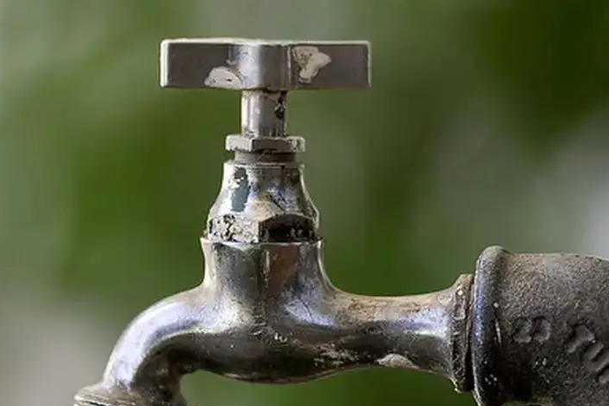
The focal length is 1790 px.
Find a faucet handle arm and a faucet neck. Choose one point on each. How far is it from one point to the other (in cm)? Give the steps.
Faucet handle arm: pixel (263, 64), depth ≈ 46.1 cm
Faucet neck: pixel (263, 201), depth ≈ 46.7 cm
Gap across the image ≈ 3.5 cm
Depth gap = 46.7 - 46.1 = 0.6 cm
Total distance = √(gap across the image² + depth gap²) = √(3.5² + 0.6²) = 3.6 cm
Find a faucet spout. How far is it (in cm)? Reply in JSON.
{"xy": [268, 336], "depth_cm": 47.2}
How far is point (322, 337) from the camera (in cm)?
47.2
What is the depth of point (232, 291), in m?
0.473
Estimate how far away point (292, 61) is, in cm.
46.1
